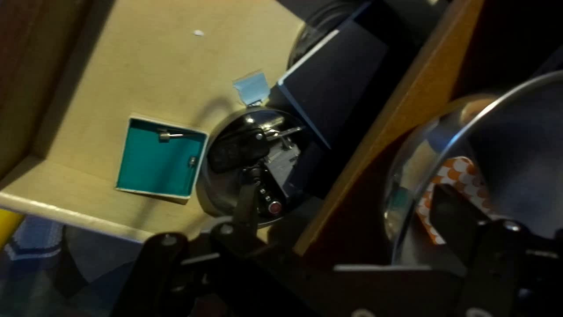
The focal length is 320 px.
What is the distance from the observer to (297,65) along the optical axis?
30.6 cm

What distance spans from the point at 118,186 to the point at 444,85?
0.294m

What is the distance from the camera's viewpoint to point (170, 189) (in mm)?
327

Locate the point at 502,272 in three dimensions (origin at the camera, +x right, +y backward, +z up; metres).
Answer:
(0.058, -0.086, -0.030)

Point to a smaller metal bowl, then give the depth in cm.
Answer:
[211, 195], 34.7 cm

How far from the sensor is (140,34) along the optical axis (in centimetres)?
27.7

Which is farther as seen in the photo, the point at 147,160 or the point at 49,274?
the point at 49,274

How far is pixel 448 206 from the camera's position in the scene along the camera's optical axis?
0.467 ft

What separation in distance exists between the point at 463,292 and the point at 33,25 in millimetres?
239

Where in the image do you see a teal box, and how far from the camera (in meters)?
(158, 161), 0.314 meters

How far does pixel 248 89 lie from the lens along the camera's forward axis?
32.4 centimetres

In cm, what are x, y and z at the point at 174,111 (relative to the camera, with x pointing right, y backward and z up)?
(-10.5, -30.9, 4.6)

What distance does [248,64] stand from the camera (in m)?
0.316

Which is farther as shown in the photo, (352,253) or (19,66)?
(352,253)

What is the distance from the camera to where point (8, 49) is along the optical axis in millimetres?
172

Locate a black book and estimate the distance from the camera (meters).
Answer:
(334,84), 0.319 meters

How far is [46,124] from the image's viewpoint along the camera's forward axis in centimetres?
27.9

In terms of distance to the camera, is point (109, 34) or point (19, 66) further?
point (109, 34)

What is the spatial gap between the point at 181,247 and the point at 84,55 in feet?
0.793

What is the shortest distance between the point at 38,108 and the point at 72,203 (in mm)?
79
